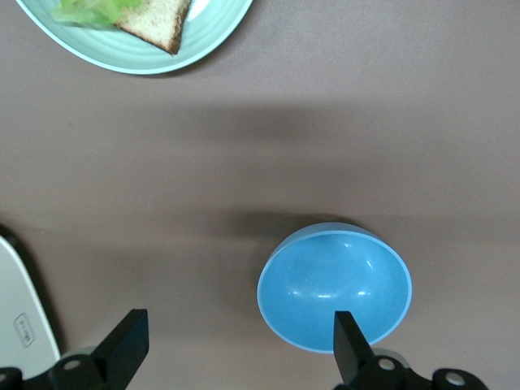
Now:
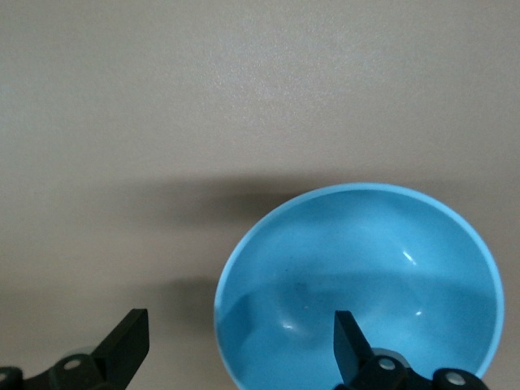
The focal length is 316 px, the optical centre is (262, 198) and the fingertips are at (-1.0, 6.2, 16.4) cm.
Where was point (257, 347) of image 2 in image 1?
[276, 302]
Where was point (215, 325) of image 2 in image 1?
[257, 290]
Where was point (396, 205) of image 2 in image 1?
[366, 241]
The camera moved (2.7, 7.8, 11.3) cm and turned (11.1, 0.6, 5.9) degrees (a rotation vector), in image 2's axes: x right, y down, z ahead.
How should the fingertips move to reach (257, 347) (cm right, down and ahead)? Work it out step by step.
In image 1: (276, 302)
Lens distortion: small
Without the rotation = (276, 302) rotated by (-11.1, -0.6, -5.9) degrees = (289, 373)
Parallax in x = 289 - 257 = 32 px
Pixels from centre = 289 - 262 = 27 px
Depth = (focal length × move right - pixels from centre × move ahead) / parallax = (316 × 2.7 - 27 × 11.3) / 32 = (853.2 - 305.1) / 32 = 548.1 / 32 = 17.1 cm
Right of the camera = (x - centre x) × depth / focal length = (257 - 262) × 17.1 / 316 = -0.3 cm
Down from the camera = (y - centre y) × depth / focal length = (347 - 198) × 17.1 / 316 = 8.1 cm
From the fingertips = (right, down, depth) - fingertips = (-0.3, 8.1, 17.1) - (-1.0, 6.2, 16.4) = (0.7, 1.9, 0.7) cm
If I closed now, would that point be between the fingertips? no
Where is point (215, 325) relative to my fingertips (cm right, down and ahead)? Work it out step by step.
In image 1: (257, 290)
Lens distortion: small
Without the rotation = (257, 290) rotated by (-11.1, -0.6, -5.9) degrees = (267, 361)
Parallax in x = 267 - 215 = 52 px
Pixels from centre = 267 - 262 = 5 px
Depth = (focal length × move right - pixels from centre × move ahead) / parallax = (316 × 2.7 - 5 × 11.3) / 52 = (853.2 - 56.5) / 52 = 796.7 / 52 = 15.3 cm
Right of the camera = (x - centre x) × depth / focal length = (215 - 262) × 15.3 / 316 = -2.3 cm
Down from the camera = (y - centre y) × depth / focal length = (325 - 198) × 15.3 / 316 = 6.1 cm
From the fingertips = (right, down, depth) - fingertips = (-2.3, 6.1, 15.3) - (-1.0, 6.2, 16.4) = (-1.3, -0.1, -1.1) cm
If I closed now, would that point be between the fingertips? yes
